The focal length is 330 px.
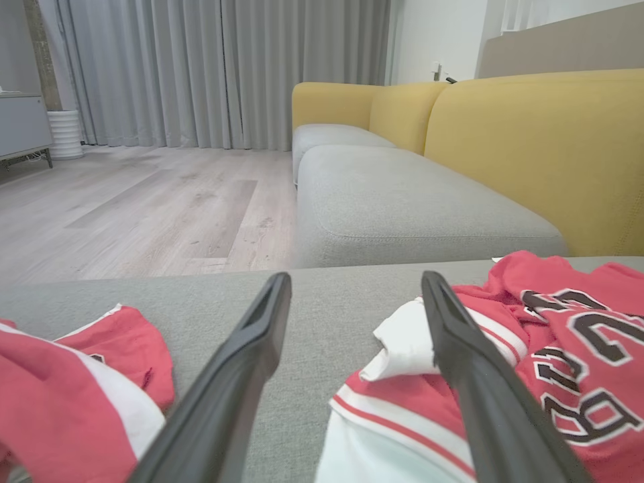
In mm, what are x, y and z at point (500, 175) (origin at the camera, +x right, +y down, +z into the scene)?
(541, -202, 954)

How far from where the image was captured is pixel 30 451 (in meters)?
0.144

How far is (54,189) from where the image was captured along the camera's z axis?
6.428 ft

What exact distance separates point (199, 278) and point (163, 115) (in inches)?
136.79

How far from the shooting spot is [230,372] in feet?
0.231

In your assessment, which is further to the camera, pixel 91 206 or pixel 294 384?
pixel 91 206

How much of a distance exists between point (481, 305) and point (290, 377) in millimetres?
154

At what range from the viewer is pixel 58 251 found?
1.251 metres

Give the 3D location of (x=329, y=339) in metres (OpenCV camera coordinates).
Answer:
(0.007, 0.080, 0.262)

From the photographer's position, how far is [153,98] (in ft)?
10.695

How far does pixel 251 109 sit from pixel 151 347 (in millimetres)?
3452

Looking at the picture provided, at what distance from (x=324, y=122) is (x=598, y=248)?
7.999 ft

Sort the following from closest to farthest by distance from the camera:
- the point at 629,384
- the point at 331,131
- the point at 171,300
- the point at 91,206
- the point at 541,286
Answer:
the point at 629,384 → the point at 541,286 → the point at 171,300 → the point at 91,206 → the point at 331,131

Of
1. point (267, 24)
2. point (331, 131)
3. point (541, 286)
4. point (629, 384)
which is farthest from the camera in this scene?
point (267, 24)

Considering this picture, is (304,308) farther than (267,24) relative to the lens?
No

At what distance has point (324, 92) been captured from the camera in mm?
2697

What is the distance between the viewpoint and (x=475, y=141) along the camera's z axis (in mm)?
1110

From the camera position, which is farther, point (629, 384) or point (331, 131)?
point (331, 131)

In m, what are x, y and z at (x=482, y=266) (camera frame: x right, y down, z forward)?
(0.210, 0.033, 0.408)

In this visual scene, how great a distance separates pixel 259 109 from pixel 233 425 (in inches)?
142.45

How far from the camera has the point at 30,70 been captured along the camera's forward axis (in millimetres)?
2577

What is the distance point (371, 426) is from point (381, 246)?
0.439 m

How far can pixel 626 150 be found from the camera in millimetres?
567
